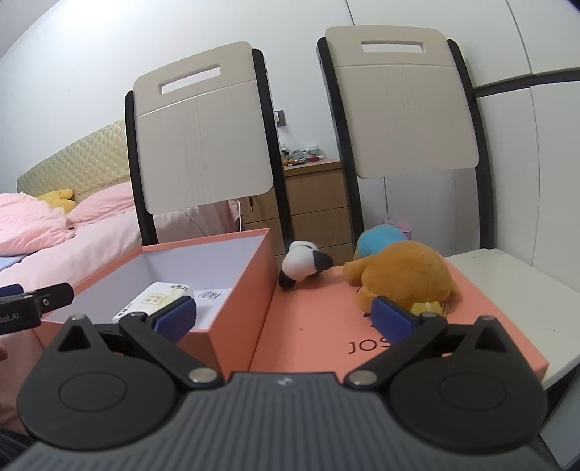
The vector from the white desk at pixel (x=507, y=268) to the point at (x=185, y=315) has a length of 54.0 centimeters.
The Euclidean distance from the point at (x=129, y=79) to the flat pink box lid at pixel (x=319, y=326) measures 168.2 centimeters.
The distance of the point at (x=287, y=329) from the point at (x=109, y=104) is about 169.1 centimeters.
